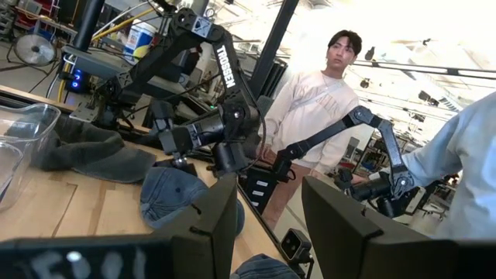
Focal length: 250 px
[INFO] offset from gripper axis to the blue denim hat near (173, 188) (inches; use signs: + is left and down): [5.4, 6.1]
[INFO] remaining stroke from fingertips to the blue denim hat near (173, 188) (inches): 10.3
